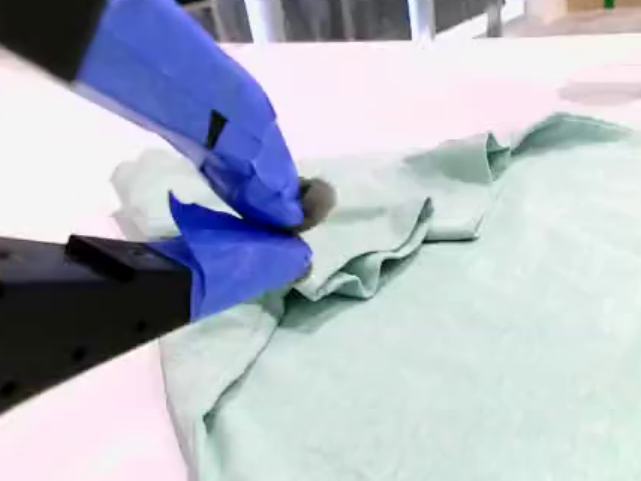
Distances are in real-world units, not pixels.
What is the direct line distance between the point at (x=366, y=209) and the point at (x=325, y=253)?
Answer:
around 0.039 m
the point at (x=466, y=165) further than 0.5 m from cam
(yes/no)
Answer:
no
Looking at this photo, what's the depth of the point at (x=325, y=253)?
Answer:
around 0.215 m
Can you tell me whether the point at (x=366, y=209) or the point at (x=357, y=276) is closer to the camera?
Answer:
the point at (x=357, y=276)
